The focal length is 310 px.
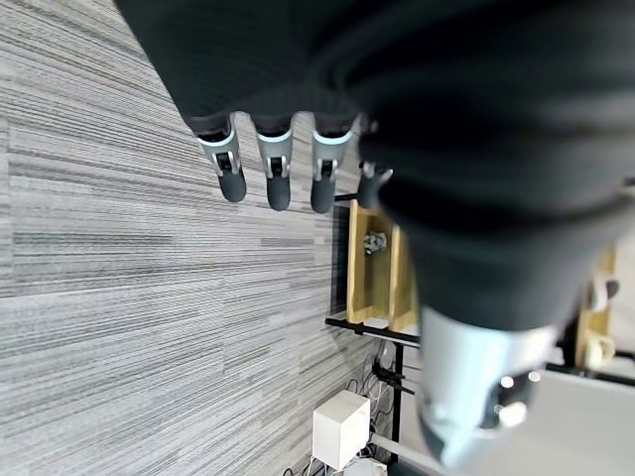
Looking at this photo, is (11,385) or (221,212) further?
(221,212)

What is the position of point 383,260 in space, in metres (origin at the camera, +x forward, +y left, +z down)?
(1.317, -0.254, 0.014)

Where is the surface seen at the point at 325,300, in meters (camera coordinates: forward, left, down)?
(1.270, -0.008, 0.181)

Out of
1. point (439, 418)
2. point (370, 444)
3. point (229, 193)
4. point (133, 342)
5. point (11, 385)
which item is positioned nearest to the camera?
point (439, 418)

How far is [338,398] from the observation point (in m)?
1.342

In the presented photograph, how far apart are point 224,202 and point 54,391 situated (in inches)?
20.61

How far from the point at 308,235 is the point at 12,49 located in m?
0.838

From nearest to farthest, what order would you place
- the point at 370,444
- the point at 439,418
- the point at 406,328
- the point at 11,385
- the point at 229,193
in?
1. the point at 439,418
2. the point at 229,193
3. the point at 11,385
4. the point at 406,328
5. the point at 370,444

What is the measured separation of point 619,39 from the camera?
36 millimetres

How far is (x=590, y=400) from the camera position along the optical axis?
147.8 cm

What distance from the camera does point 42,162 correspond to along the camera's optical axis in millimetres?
511

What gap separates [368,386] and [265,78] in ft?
5.850

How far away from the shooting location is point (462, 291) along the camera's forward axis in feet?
0.192

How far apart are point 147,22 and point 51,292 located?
656mm

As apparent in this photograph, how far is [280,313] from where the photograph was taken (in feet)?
3.417

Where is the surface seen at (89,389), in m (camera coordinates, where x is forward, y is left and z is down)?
(0.596, 0.452, 0.255)

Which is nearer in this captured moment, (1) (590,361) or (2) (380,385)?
(1) (590,361)

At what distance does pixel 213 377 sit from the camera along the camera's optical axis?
33.02 inches

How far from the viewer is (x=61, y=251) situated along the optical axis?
21.41 inches

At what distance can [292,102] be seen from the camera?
7.7 cm

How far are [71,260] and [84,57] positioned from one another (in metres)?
0.366

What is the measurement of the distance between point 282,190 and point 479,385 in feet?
0.428
